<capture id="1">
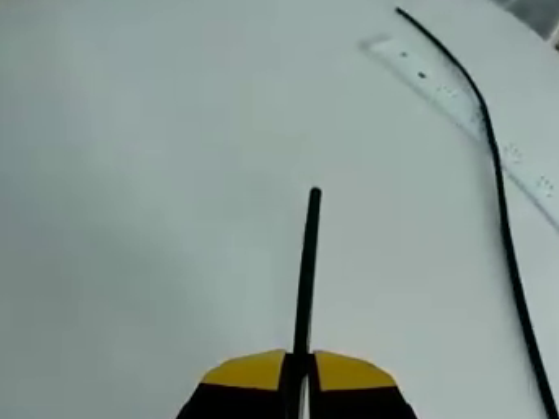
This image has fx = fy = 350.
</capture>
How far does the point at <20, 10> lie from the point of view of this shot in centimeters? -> 26.3 cm
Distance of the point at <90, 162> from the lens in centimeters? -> 18.0 cm
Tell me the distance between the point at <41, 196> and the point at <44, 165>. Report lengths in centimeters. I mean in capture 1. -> 2.3 cm
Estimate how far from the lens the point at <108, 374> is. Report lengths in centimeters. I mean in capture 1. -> 12.5 cm
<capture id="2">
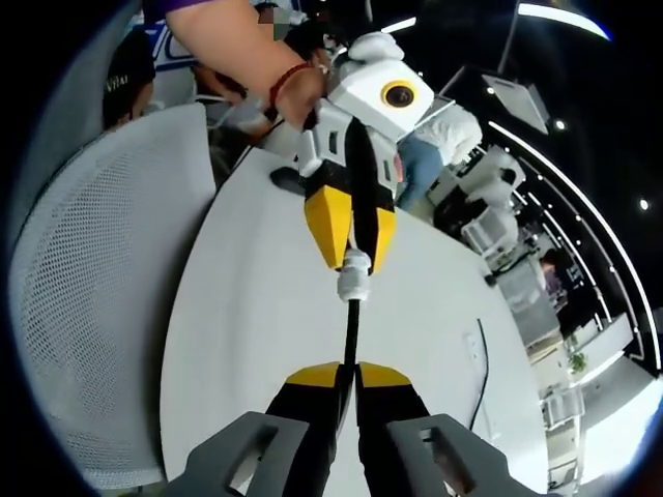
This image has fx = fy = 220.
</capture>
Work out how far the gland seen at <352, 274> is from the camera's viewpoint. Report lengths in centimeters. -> 12.9 cm
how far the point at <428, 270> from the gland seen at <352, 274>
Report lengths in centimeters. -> 48.2 cm
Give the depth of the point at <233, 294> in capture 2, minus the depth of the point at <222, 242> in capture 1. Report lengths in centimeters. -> 7.6 cm
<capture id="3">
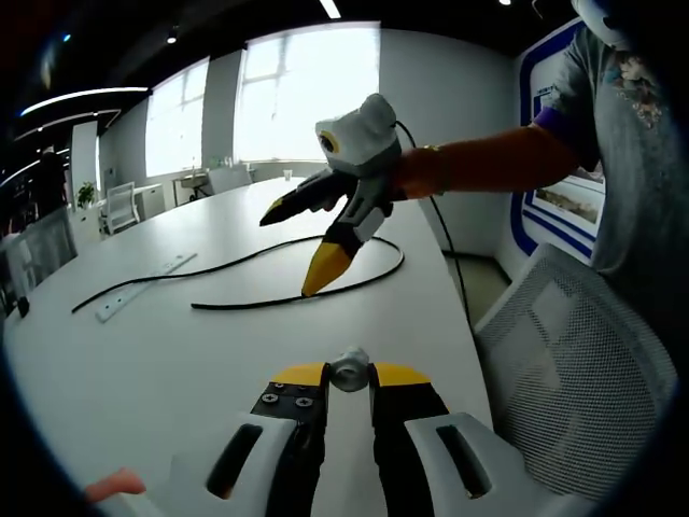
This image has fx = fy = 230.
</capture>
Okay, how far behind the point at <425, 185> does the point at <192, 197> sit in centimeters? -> 238.8 cm
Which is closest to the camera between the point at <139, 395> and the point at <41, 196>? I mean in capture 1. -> The point at <139, 395>
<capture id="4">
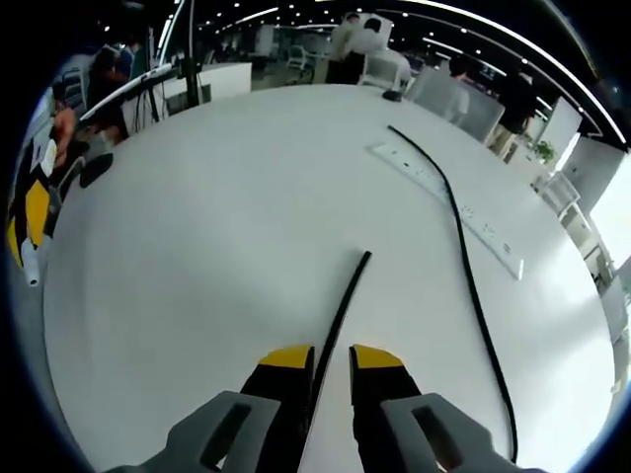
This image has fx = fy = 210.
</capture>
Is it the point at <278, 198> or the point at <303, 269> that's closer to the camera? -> The point at <303, 269>
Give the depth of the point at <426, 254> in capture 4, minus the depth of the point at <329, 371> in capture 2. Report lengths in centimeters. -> 9.5 cm
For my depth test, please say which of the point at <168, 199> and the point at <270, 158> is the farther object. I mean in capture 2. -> The point at <270, 158>
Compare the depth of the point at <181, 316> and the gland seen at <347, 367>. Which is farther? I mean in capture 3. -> The point at <181, 316>
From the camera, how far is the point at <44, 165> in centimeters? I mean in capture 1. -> 17.3 cm
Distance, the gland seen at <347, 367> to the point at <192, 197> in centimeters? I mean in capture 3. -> 350.4 cm
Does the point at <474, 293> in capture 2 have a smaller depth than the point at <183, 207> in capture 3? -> Yes
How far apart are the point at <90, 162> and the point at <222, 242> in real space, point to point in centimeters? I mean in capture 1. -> 9.4 cm
